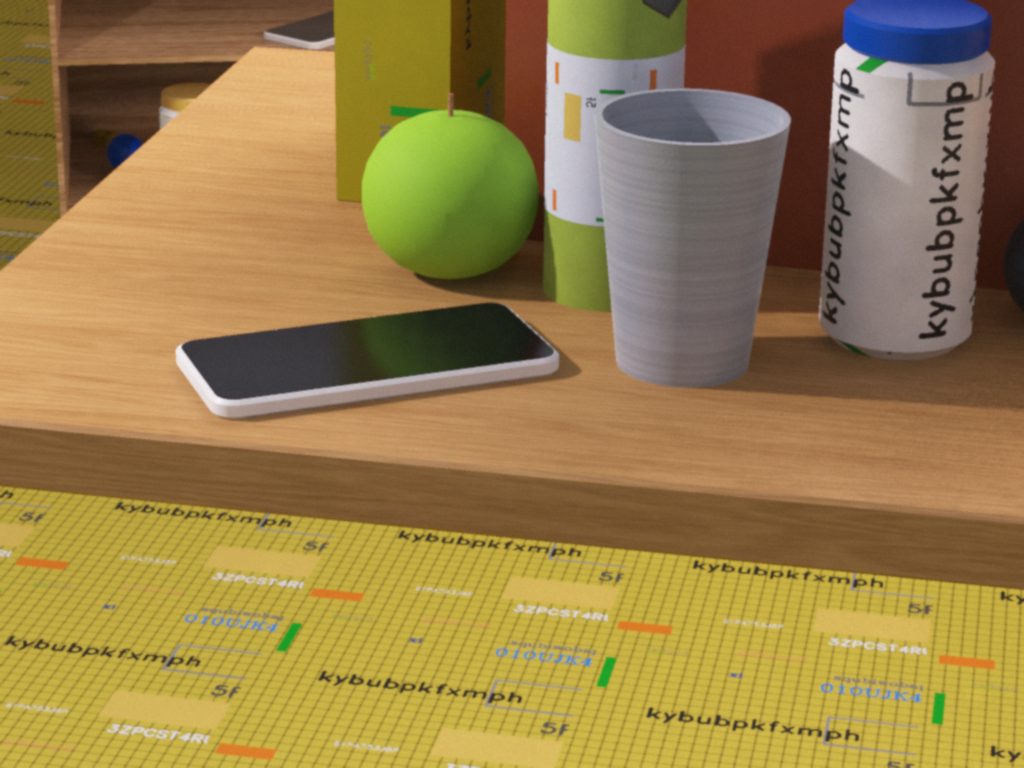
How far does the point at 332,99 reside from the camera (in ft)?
4.74

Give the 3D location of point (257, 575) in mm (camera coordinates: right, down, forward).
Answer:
(-233, 175, 2368)

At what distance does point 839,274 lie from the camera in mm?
1092

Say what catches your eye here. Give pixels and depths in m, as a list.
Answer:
- jar (906, 177): 1.059 m
- phone (363, 360): 1.066 m

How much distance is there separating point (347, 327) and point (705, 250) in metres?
0.16

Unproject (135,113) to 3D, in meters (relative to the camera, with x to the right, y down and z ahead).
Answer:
(-0.434, -0.312, 2.981)

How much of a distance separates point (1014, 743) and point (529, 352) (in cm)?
114.8

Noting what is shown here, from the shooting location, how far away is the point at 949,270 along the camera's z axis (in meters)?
1.08

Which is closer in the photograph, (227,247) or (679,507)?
(679,507)

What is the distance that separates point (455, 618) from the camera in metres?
2.29

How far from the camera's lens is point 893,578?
2.38 m

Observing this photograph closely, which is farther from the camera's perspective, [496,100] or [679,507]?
[496,100]

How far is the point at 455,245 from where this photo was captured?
1145 millimetres

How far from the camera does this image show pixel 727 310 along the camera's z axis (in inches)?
41.43

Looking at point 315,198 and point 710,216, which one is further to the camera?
point 315,198

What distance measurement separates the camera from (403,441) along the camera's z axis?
1.01 m

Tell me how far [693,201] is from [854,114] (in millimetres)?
87

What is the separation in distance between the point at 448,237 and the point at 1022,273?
0.25 metres
